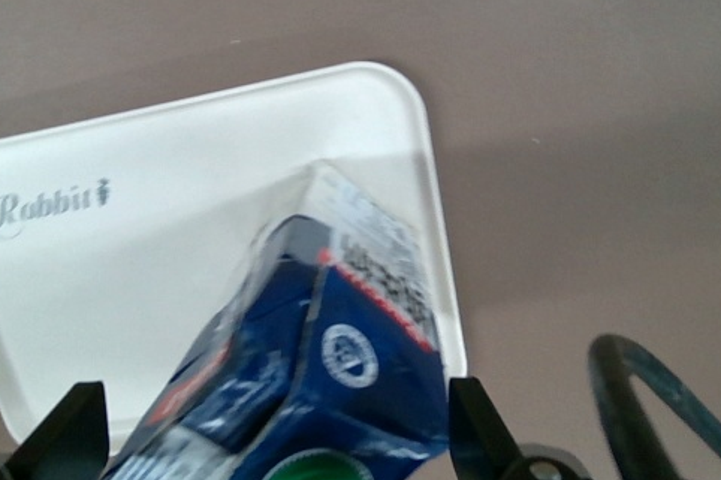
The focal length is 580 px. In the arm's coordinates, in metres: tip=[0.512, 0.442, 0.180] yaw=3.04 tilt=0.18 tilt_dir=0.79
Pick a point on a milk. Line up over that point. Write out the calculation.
Milk: at (313, 370)
Spot straight below the gripper: (278, 387)
Offset right in the image ≈ 0.011 m
Offset up in the image ≈ 0.016 m
Image right, in the arm's axes = (cos(yaw), sin(yaw)) = (cos(3.04), sin(3.04)) = (-0.995, 0.101)
Image up, in the arm's axes = (-sin(yaw), cos(yaw)) = (-0.101, -0.995)
Move = offset right * image right + offset up * image up = 0.011 * (-0.995, 0.101) + 0.016 * (-0.101, -0.995) = (-0.013, -0.015) m
Target = tip + move = (0.512, 0.442) + (-0.013, -0.015) = (0.499, 0.427) m
Length of the move = sqrt((-0.013)^2 + (-0.015)^2) = 0.01985 m
Lined up already (within 0.02 m)? 0.01985 < 0.02, so yes
